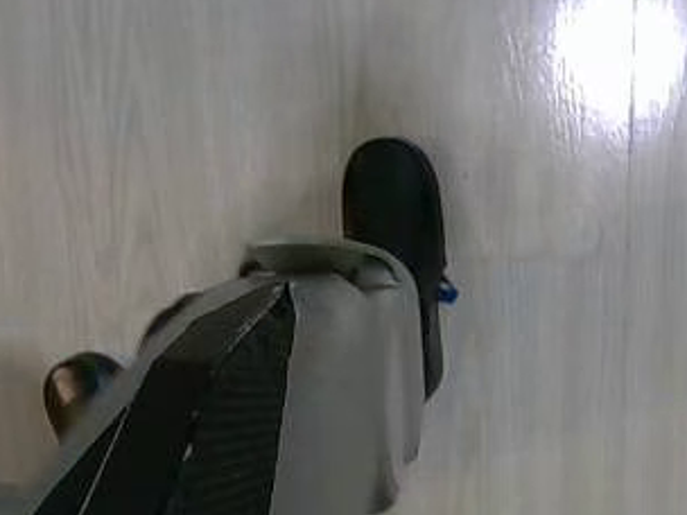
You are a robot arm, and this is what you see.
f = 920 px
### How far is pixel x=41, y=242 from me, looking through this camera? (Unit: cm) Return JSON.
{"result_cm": 71.4}

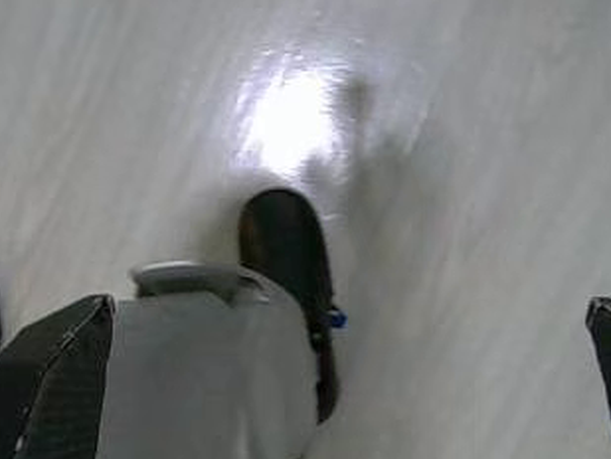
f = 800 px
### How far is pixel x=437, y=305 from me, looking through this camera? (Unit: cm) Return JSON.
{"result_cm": 62.1}

